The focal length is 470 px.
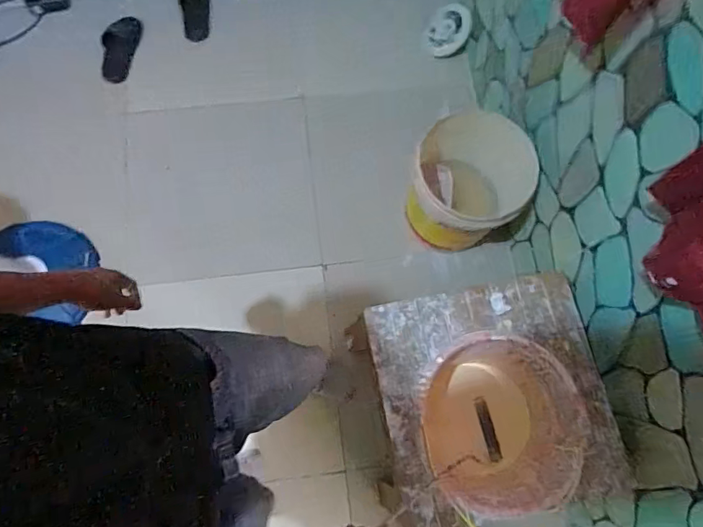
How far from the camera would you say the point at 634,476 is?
3.013ft

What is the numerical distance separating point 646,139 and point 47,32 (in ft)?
6.236

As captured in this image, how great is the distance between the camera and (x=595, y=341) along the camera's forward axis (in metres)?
1.017

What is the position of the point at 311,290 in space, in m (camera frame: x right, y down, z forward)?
(-0.125, 0.084, 1.472)

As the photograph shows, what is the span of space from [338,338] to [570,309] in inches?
25.76

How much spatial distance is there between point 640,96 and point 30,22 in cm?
192.8

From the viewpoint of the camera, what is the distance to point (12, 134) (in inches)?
65.22

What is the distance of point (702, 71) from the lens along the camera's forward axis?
2.273ft

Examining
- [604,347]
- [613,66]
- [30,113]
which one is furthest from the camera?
[30,113]

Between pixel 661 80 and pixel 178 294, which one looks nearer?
pixel 661 80

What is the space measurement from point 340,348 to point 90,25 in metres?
1.422

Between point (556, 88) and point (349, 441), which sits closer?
point (556, 88)

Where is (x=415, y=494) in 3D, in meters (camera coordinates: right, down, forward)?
(0.122, 0.439, 0.898)

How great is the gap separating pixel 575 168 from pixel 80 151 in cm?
160.9

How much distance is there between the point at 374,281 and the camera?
1472mm

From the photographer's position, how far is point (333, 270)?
148.0 centimetres

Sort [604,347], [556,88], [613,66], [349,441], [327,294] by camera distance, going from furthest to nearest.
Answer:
[327,294] > [349,441] > [556,88] > [604,347] > [613,66]

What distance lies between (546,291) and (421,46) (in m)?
1.055

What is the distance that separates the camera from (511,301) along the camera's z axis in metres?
0.993

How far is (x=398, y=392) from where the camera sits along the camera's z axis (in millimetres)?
940

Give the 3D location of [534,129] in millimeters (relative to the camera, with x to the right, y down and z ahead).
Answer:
(464, -340, 1201)

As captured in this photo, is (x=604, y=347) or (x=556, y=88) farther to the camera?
(x=556, y=88)

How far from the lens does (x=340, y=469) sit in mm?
1312
